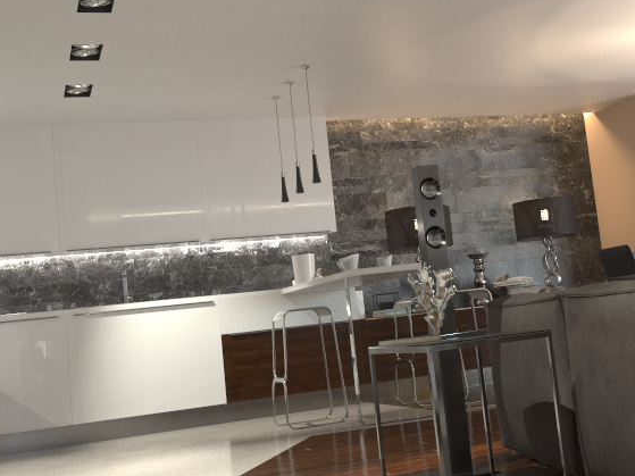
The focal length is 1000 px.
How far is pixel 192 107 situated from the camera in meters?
8.11

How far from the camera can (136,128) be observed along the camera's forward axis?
8.46 m

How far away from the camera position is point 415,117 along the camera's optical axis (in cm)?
930

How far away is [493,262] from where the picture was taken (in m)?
9.57

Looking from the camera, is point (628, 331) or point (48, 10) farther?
point (48, 10)

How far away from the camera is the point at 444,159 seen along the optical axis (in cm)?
956

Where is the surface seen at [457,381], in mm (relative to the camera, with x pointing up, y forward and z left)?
(-579, 4049, -566)

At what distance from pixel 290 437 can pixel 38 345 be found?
238 cm

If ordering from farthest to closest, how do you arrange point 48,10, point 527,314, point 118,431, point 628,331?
1. point 118,431
2. point 48,10
3. point 527,314
4. point 628,331

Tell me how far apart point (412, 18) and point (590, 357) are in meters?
3.45

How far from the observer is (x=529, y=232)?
9195 mm

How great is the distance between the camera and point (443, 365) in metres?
4.04

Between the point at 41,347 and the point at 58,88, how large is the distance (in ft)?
6.38

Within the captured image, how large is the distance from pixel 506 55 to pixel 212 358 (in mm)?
3280

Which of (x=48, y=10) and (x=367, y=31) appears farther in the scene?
(x=367, y=31)

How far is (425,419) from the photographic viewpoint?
6419mm

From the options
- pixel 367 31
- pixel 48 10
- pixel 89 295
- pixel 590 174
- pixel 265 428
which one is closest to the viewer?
pixel 48 10

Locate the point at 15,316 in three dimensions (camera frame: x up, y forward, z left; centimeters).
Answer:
(-57, 772, 220)

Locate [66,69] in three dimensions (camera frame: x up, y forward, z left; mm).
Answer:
(1106, 6726, 1630)

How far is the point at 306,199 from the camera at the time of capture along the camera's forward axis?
877cm

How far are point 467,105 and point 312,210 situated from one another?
1703 mm

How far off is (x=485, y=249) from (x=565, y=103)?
5.23 feet

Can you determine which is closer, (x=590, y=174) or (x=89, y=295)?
(x=89, y=295)
